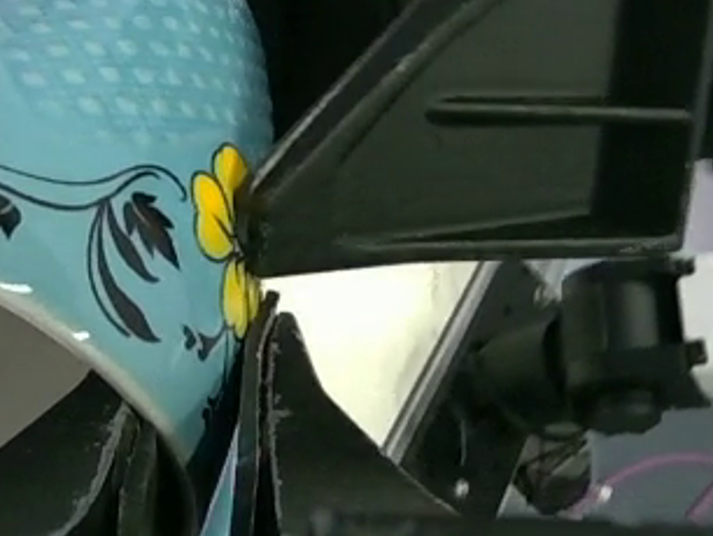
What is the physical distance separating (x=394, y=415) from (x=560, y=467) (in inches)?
5.00

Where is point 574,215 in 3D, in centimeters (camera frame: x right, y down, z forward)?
(3.7, -0.9, 16.2)

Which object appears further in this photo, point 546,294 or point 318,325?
point 546,294

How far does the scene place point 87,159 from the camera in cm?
10.6

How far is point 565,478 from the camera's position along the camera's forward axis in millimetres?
611

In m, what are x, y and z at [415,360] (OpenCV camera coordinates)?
(0.035, 0.056, 0.576)

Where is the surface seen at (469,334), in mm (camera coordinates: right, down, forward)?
(71, 42, 603)

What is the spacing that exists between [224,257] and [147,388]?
0.090ft

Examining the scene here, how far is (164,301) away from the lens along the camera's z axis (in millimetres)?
108

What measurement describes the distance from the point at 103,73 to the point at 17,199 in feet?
0.08

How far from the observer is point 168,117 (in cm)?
11.9

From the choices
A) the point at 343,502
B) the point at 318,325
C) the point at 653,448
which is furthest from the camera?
the point at 653,448

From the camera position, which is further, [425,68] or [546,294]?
[546,294]

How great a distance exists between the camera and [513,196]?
0.15m

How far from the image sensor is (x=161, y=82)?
0.12 metres

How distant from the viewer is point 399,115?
137 millimetres

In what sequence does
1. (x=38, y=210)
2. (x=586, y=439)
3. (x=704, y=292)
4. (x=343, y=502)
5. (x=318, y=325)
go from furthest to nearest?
(x=586, y=439), (x=318, y=325), (x=704, y=292), (x=38, y=210), (x=343, y=502)

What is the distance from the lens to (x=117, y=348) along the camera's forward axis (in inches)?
3.89

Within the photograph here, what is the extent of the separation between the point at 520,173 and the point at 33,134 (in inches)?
3.23

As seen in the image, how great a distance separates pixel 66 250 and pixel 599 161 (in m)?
0.10

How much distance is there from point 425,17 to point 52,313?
7.4cm

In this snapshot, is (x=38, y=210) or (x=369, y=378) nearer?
(x=38, y=210)

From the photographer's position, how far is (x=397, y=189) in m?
0.14
